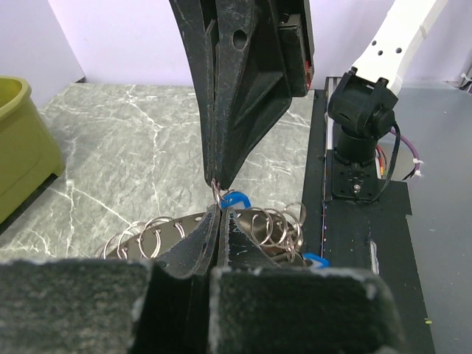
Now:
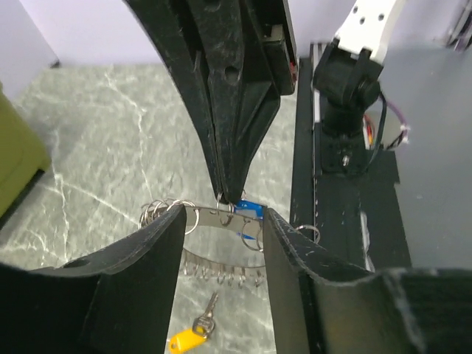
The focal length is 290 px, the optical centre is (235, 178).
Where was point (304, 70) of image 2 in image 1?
[318, 101]
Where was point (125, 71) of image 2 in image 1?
[146, 90]
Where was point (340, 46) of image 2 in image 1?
[357, 74]
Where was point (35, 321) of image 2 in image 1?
on the gripper
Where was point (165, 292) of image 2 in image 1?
on the gripper
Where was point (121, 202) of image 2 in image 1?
[128, 212]
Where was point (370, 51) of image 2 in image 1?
[387, 80]
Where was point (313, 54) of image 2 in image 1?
[328, 87]
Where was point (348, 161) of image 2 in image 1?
[359, 189]
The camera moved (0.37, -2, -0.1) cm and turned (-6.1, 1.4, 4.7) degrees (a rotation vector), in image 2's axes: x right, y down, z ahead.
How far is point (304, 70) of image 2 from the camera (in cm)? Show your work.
Same point in image 1: (318, 101)
Lens distortion: small
Without the rotation = (318, 101) rotated by (6.1, -1.4, -4.7) degrees = (305, 61)
Disparity in y = 61 - 70 = -9 px, too small to triangulate
Depth ~ 63.5 cm
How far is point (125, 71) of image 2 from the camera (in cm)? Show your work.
Same point in image 1: (146, 90)
Lens distortion: small
Without the rotation = (146, 90) rotated by (6.1, -1.4, -4.7) degrees = (126, 63)
Disparity in y = 63 - 71 = -8 px, too small to triangulate
Depth ~ 73.0 cm
